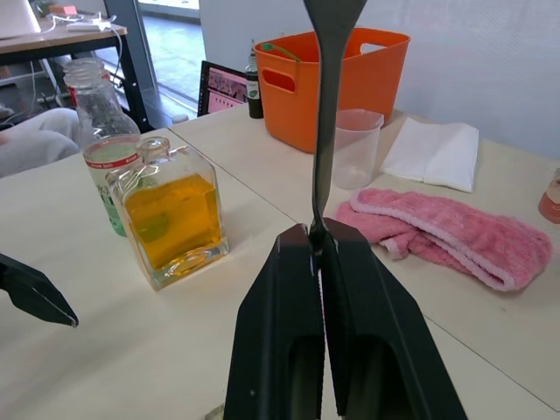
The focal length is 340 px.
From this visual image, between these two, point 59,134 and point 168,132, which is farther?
point 59,134

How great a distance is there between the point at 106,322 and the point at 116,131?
0.617ft

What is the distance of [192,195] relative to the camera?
1.051 ft

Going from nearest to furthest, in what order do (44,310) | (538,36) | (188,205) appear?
(44,310), (188,205), (538,36)

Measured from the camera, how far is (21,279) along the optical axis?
0.634 ft

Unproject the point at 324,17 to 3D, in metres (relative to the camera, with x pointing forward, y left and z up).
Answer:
(0.073, -0.010, 0.041)

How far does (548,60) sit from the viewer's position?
1.825 feet

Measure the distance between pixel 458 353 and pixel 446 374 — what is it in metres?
0.272

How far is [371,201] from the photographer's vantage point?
0.400m

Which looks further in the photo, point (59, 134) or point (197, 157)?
point (59, 134)

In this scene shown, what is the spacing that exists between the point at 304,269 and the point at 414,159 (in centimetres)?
50.7

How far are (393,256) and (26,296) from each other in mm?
313

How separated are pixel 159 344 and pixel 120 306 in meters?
0.064

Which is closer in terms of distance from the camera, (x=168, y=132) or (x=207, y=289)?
(x=207, y=289)

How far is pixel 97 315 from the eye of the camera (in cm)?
32.1

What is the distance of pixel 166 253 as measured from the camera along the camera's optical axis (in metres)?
0.332

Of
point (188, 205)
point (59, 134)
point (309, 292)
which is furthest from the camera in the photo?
point (59, 134)

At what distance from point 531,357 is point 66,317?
342mm

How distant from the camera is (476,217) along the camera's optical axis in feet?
1.151

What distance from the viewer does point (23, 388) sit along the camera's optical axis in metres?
0.267

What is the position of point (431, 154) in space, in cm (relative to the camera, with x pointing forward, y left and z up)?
(53.4, -23.7, 8.4)

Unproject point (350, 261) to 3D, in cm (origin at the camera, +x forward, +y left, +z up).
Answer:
(7.2, -1.5, -1.1)

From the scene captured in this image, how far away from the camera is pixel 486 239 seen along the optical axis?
0.340 m
